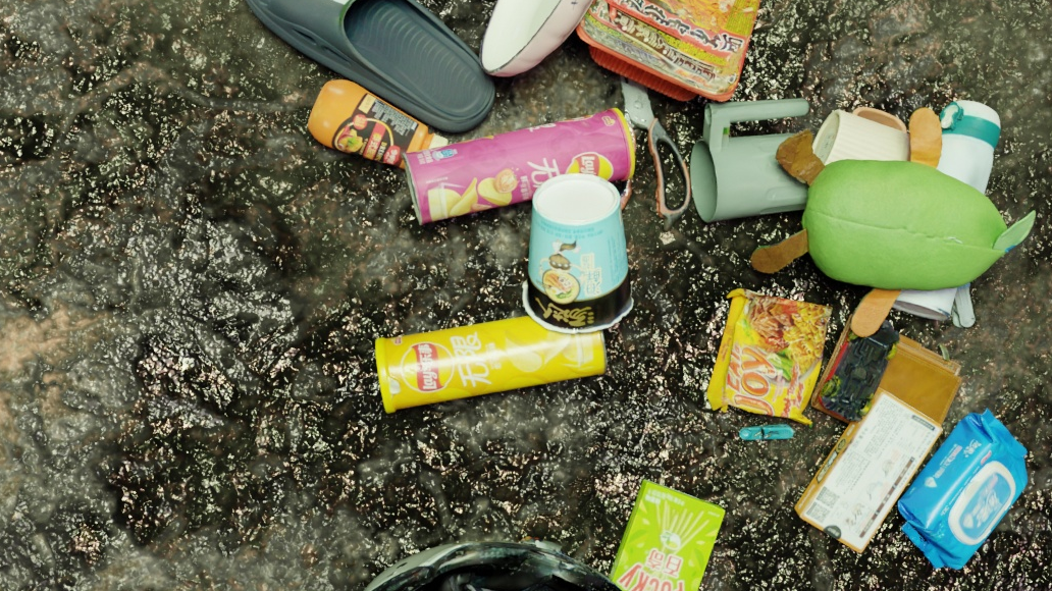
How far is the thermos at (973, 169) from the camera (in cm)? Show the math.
Opposite edges: (983, 103), (931, 319)
True size across the view ≈ 23.0 cm
Size in pixels = √((983 - 931)² + (319 - 103)²) = 222 px
Focal length ≈ 940 px
Distance from the camera = focal length · true size / size in pixels = 940 · 23.0 / 222 = 97.4 cm
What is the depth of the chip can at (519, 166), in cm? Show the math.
Opposite edges: (410, 188), (635, 141)
True size across the view ≈ 21.8 cm
Size in pixels = √((635 - 410)² + (188 - 141)²) = 230 px
Distance from the camera = focal length · true size / size in pixels = 940 · 21.8 / 230 = 89.1 cm
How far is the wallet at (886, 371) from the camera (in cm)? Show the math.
Opposite edges: (818, 382), (960, 382)
True size across the view ≈ 14.6 cm
Size in pixels = 960 - 818 = 142 px
Distance from the camera = focal length · true size / size in pixels = 940 · 14.6 / 142 = 96.6 cm
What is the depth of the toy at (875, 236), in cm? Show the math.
Opposite edges: (763, 272), (956, 115)
True size across the view ≈ 23.7 cm
Size in pixels = √((956 - 763)² + (272 - 115)²) = 249 px
Distance from the camera = focal length · true size / size in pixels = 940 · 23.7 / 249 = 89.5 cm
